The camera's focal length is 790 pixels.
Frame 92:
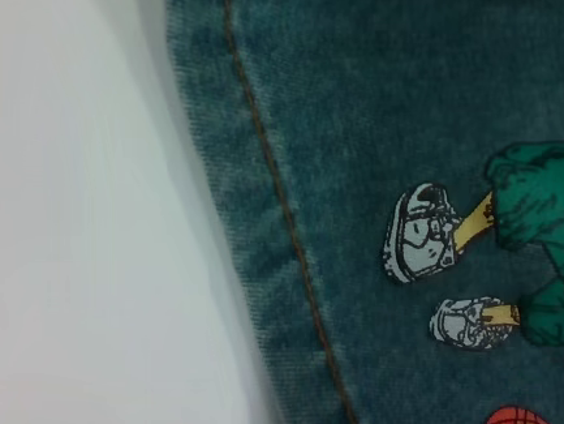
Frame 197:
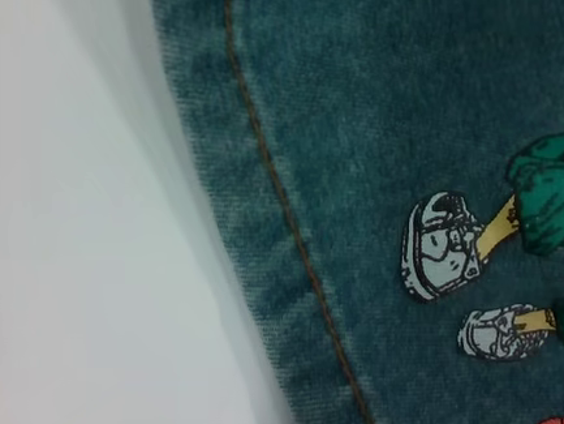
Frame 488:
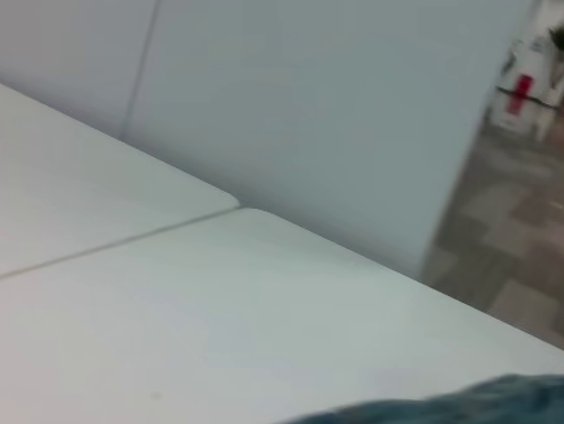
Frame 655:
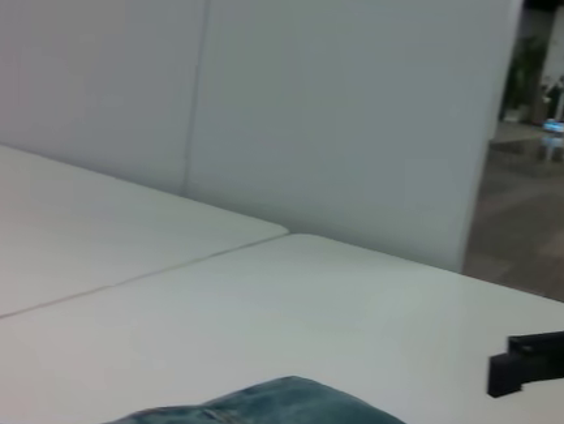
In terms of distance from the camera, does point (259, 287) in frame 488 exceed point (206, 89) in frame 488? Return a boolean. false
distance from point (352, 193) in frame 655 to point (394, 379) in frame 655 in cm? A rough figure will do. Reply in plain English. About 43 centimetres apart.
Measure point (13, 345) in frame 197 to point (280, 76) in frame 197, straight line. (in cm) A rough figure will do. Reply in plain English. It's about 7 centimetres.
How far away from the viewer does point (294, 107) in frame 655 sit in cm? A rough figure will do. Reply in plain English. It's roughly 99 centimetres from the lens.
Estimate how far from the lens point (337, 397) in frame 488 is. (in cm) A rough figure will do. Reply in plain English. It's roughly 53 centimetres from the lens.
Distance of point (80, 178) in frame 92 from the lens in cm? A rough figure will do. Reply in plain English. Point (80, 178) in frame 92 sits about 16 centimetres away.
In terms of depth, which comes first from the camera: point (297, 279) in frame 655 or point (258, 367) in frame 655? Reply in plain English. Point (258, 367) in frame 655 is closer to the camera.
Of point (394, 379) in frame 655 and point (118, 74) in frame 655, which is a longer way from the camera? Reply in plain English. Point (118, 74) in frame 655 is further away.
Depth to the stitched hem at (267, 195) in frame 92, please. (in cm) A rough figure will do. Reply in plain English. Estimated at 17 centimetres.
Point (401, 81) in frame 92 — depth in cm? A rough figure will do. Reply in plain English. 18 centimetres or so.
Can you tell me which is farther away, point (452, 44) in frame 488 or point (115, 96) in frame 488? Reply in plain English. Looks like point (115, 96) in frame 488.
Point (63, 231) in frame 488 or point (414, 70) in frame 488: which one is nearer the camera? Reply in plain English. Point (63, 231) in frame 488 sits closer.
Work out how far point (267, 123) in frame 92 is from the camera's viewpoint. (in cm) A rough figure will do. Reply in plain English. Roughly 17 centimetres.
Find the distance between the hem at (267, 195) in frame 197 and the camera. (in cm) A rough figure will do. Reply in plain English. About 16 centimetres.
